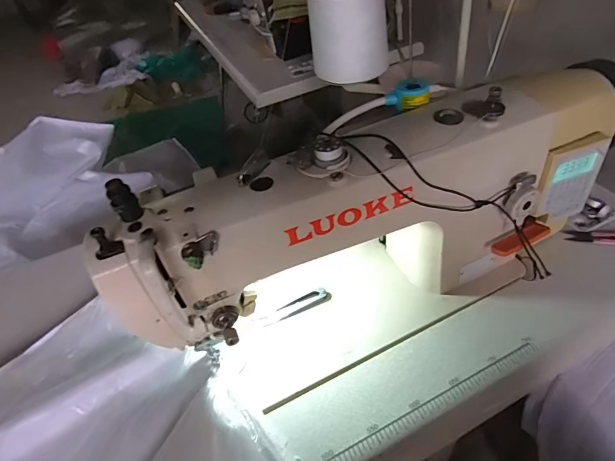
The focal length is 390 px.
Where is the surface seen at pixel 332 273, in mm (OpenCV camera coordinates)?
(37, 61, 547)

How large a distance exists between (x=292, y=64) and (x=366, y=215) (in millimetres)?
936

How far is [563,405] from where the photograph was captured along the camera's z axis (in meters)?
0.577

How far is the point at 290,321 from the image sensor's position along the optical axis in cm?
50.4

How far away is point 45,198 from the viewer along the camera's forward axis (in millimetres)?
1134

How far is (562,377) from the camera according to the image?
1.889 ft

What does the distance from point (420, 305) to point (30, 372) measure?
45.9 centimetres

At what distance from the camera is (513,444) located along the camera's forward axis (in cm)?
90.8

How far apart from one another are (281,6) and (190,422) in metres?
0.973

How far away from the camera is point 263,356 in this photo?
0.478 m

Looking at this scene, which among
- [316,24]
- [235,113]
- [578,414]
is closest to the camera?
[578,414]

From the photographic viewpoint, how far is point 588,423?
0.540 metres

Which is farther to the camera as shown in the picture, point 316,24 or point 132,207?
point 316,24

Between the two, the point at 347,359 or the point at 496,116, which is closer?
the point at 496,116

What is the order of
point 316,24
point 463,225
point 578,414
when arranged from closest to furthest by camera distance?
1. point 463,225
2. point 578,414
3. point 316,24

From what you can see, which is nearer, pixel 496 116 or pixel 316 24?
pixel 496 116

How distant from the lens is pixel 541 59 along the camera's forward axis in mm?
844

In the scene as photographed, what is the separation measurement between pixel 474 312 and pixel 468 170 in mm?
191

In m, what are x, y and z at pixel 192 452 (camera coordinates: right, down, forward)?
(-0.111, 0.218, 0.396)

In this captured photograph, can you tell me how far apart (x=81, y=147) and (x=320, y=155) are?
118.5 centimetres

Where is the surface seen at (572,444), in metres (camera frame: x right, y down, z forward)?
(0.408, 0.330, 0.566)

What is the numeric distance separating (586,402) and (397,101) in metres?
0.523

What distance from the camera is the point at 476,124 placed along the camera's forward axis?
0.368 meters
